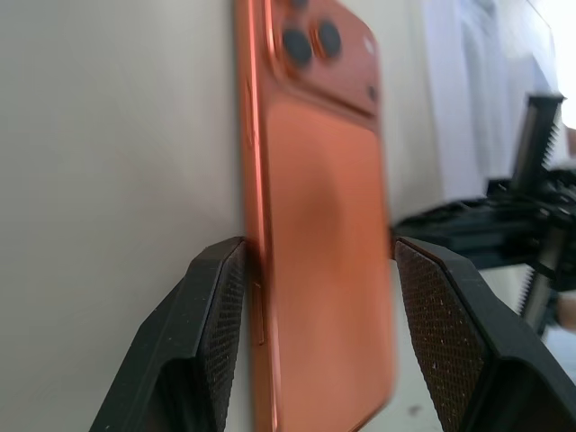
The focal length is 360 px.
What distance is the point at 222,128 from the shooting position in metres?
0.098

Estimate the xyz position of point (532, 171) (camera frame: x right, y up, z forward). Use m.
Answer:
(0.115, 0.022, 0.164)

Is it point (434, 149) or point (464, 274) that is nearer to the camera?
point (464, 274)

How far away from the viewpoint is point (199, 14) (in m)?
0.095

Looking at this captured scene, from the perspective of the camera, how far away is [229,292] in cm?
8.3

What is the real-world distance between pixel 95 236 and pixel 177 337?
0.094 feet

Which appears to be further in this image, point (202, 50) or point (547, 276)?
point (547, 276)

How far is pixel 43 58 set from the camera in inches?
2.72

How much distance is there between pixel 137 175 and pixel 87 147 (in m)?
0.011

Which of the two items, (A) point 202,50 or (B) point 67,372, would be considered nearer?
(B) point 67,372

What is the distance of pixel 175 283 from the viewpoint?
0.269 ft

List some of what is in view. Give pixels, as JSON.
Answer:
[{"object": "phone", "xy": [324, 226]}]

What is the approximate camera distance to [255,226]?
9.8 cm

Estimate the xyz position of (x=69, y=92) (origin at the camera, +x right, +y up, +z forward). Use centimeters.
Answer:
(-4.4, 2.6, 7.2)

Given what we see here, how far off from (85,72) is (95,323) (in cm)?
5.2

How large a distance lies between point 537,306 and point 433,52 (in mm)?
153

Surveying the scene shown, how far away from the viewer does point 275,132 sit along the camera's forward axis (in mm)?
106

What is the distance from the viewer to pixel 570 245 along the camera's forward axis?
0.476 ft
